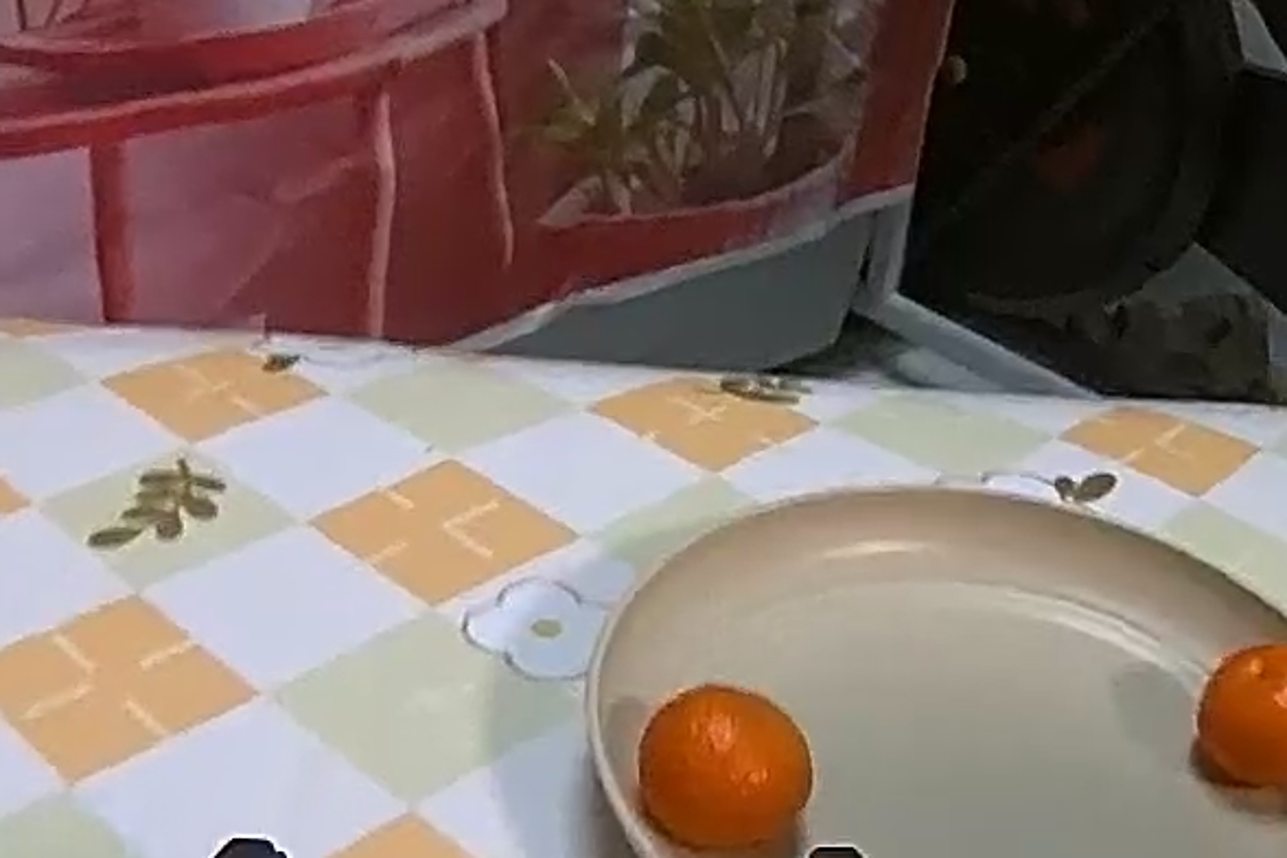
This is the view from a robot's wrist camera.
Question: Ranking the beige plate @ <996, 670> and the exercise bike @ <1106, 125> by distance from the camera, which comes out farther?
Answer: exercise bike

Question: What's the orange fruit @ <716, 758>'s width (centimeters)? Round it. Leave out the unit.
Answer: 4

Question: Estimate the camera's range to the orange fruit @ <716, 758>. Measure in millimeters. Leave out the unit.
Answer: 339

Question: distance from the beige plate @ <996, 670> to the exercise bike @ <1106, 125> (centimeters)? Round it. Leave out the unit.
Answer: 111

